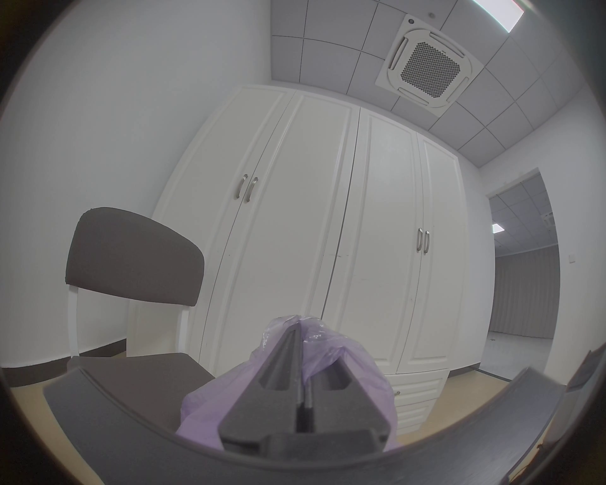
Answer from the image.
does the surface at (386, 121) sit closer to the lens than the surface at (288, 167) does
Nope.

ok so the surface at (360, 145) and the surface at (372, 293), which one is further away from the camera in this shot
The surface at (360, 145).

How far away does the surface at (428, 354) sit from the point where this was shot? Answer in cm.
55.3 cm.

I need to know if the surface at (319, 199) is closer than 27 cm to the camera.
Nope.

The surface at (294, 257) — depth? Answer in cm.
57.9 cm.

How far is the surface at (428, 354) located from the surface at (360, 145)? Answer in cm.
106.3 cm.

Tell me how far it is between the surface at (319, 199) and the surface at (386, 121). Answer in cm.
71.9 cm.

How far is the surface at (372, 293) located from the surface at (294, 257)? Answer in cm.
32.9 cm.

